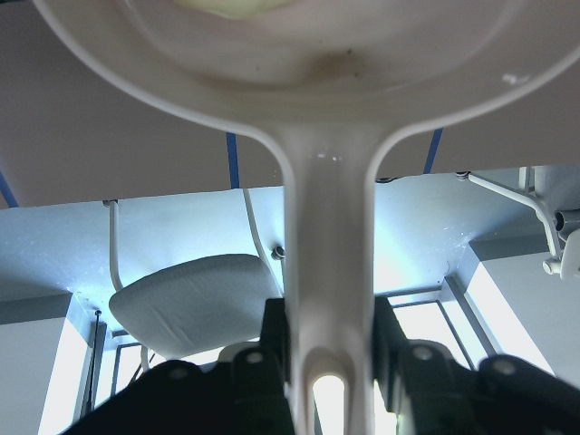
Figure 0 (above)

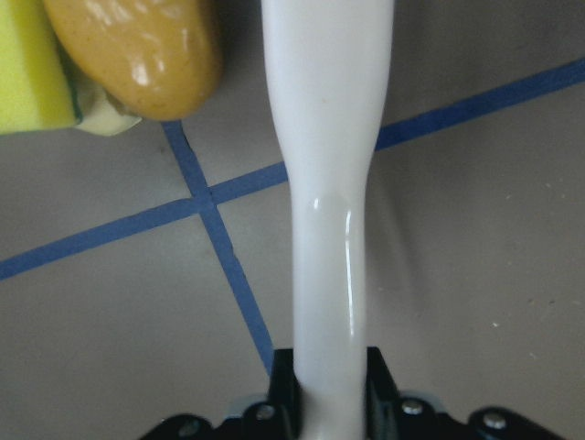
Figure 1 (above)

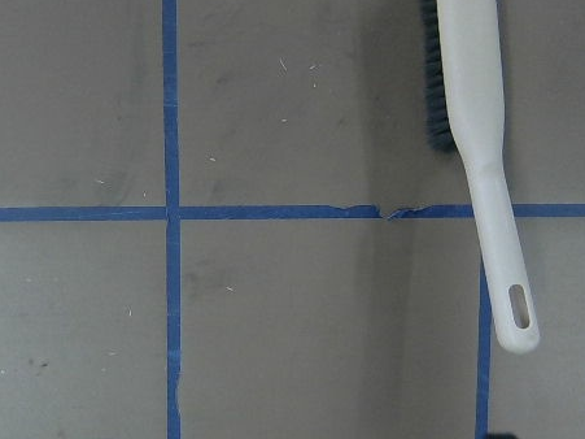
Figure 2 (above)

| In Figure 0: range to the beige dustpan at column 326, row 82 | 18 cm |
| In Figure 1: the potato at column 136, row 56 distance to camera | 14 cm |
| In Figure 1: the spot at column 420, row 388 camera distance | 24 cm |
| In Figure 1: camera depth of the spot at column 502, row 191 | 20 cm |
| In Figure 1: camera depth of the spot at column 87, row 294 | 24 cm |
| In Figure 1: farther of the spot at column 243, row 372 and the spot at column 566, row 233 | the spot at column 243, row 372 |
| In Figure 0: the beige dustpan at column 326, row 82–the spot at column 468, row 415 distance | 14 cm |
